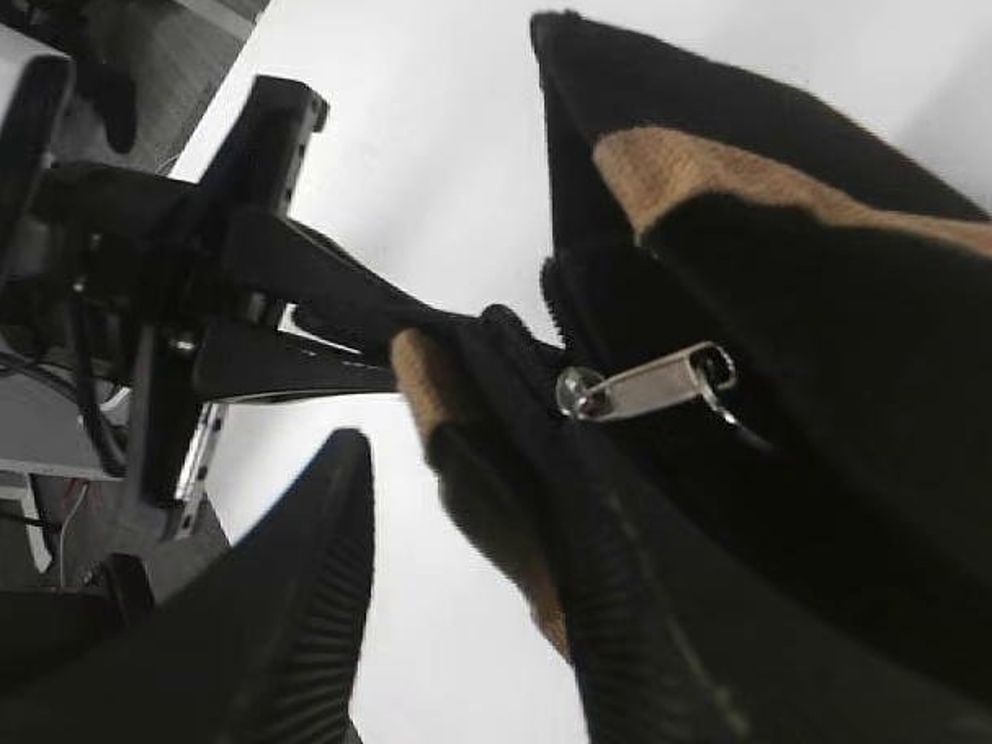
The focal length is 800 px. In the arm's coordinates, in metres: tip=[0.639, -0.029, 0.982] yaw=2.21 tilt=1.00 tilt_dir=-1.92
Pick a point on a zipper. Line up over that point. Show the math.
Zipper: pixel (641, 388)
Going straight down, the gripper lands at: (533, 501)
Error right in the image: about 0.021 m
Error up in the image: about 0.017 m
Image right, in the arm's axes = (cos(yaw), sin(yaw)) = (cos(2.21), sin(2.21)) = (-0.597, 0.803)
Image up, in the arm's axes = (-sin(yaw), cos(yaw)) = (-0.803, -0.597)
Move = error right * image right + error up * image up = 0.021 * (-0.597, 0.803) + 0.017 * (-0.803, -0.597) = (-0.026, 0.007) m
New position = tip + move = (0.639, -0.029) + (-0.026, 0.007) = (0.613, -0.022) m
Length of the move = sqrt((-0.026)^2 + 0.007^2) = 0.027 m
Already lined up (within 0.02 m)? 0.027 >= 0.02, so no
